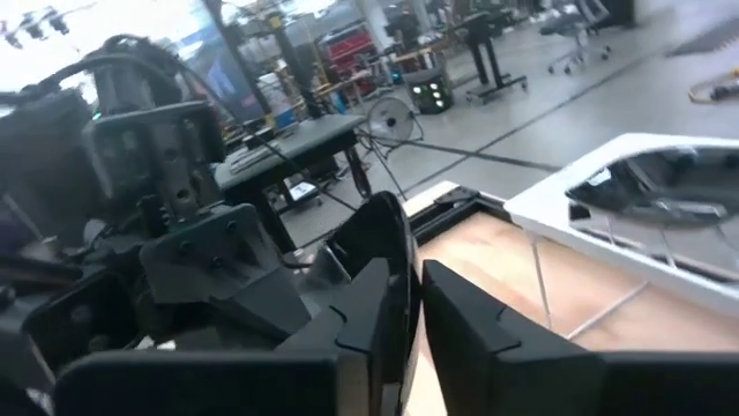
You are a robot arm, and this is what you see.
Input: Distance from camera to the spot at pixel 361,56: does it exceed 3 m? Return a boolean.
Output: True
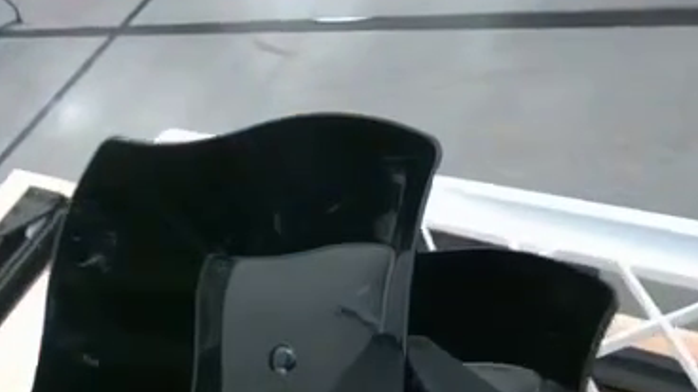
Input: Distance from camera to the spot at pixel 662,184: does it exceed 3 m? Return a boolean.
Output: False
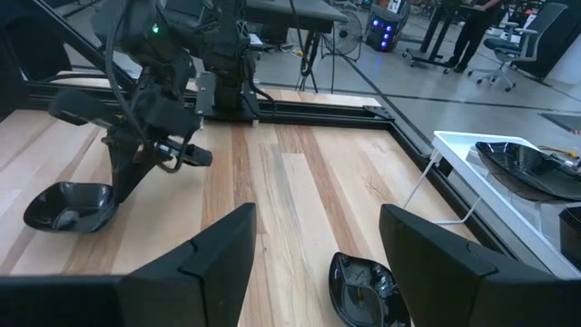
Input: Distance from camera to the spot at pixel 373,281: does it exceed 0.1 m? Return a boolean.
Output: True
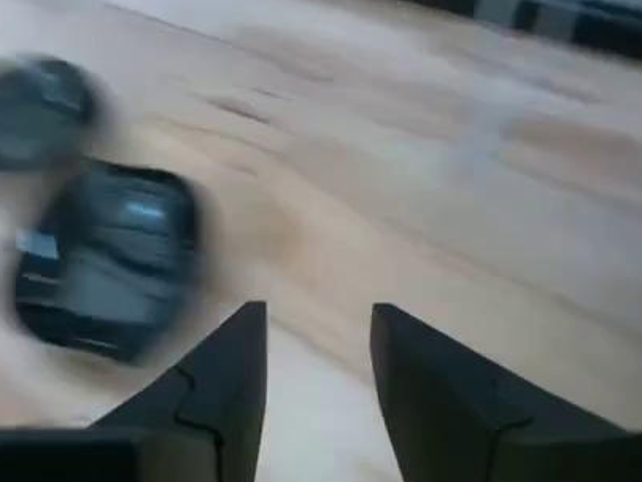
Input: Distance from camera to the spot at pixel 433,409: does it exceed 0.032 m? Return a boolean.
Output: True
